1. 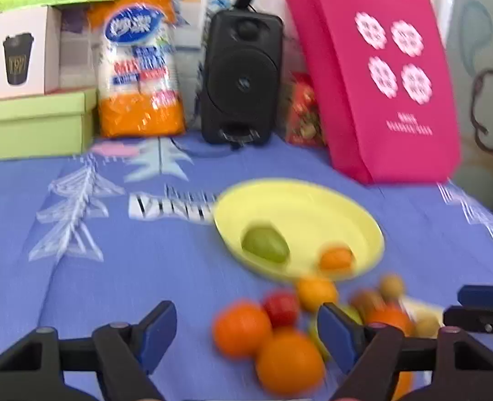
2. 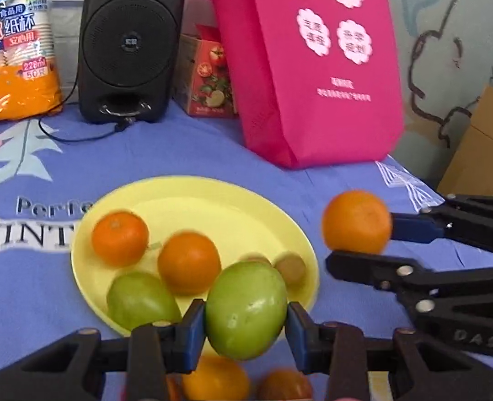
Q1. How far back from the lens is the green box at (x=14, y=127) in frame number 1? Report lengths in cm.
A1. 42.1

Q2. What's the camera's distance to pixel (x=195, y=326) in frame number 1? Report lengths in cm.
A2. 23.7

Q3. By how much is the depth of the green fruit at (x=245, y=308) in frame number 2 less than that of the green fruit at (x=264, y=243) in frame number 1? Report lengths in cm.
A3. 17.1

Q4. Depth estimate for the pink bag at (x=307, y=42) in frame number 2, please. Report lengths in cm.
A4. 42.2

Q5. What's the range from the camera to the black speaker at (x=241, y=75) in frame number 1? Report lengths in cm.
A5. 52.7

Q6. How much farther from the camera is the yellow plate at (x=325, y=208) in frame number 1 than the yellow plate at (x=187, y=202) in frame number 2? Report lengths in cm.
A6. 11.5

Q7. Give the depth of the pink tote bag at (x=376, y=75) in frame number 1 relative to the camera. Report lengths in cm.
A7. 53.7

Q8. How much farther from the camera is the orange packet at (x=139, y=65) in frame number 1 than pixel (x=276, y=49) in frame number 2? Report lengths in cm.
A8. 13.8

